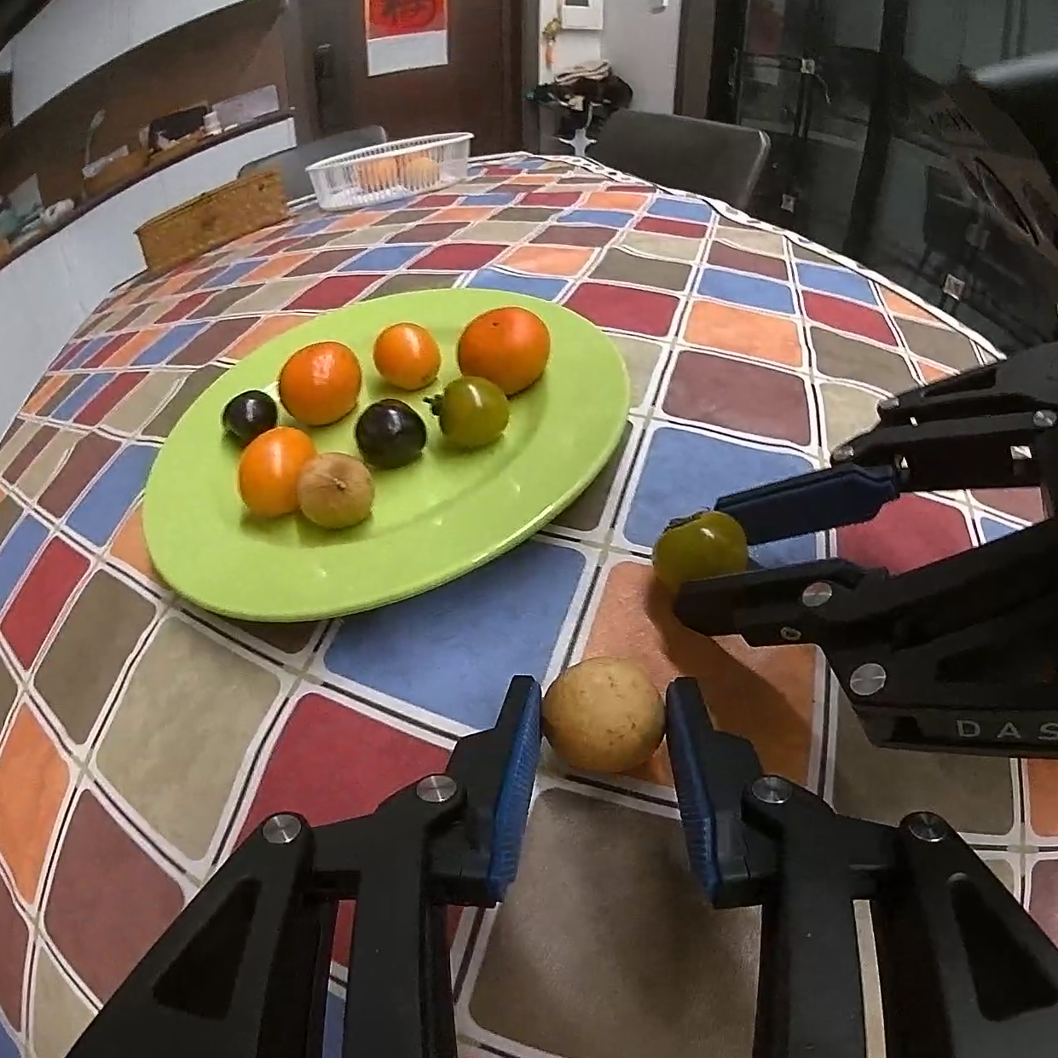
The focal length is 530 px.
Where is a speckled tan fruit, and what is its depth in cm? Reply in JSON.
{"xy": [601, 712], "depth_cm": 11.1}
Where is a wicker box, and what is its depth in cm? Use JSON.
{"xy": [246, 205], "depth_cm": 52.1}
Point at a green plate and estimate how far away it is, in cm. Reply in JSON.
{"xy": [445, 512], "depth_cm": 16.6}
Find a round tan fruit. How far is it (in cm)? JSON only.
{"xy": [336, 489], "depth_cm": 15.4}
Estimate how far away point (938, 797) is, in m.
0.119
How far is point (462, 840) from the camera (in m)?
0.073
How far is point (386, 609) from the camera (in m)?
0.156
